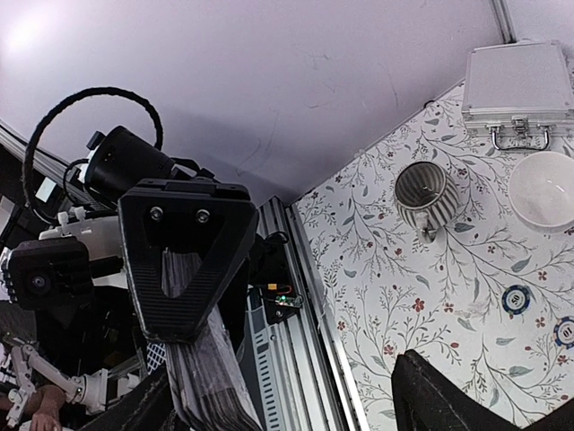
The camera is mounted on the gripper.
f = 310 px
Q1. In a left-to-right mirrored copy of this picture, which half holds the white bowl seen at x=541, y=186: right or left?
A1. Left.

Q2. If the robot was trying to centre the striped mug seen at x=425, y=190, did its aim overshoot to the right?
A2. No.

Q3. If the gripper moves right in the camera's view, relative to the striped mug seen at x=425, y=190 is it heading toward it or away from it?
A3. Toward it.

